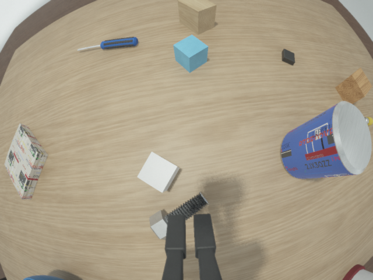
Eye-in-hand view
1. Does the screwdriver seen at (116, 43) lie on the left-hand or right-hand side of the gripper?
left
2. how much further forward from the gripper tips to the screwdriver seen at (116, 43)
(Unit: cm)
22.4
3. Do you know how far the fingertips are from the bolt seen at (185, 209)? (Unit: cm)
8.8
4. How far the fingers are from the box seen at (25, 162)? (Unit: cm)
30.7
